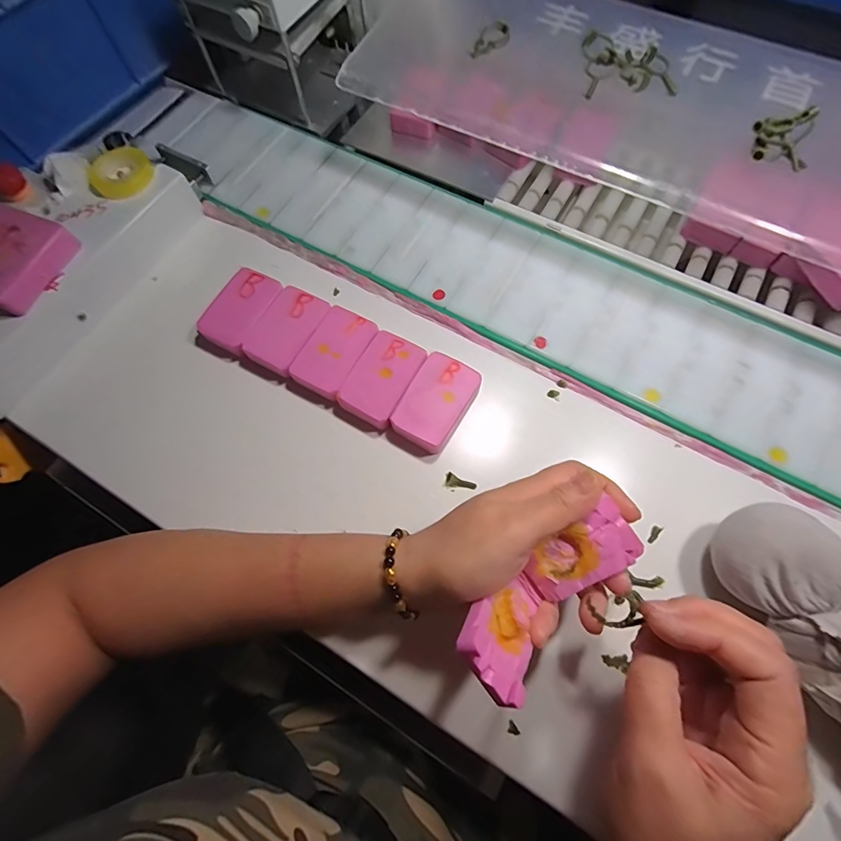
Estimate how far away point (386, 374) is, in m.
0.33
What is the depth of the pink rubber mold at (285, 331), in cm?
35.8
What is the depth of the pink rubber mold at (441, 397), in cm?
33.1
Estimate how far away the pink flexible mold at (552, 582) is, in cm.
23.7
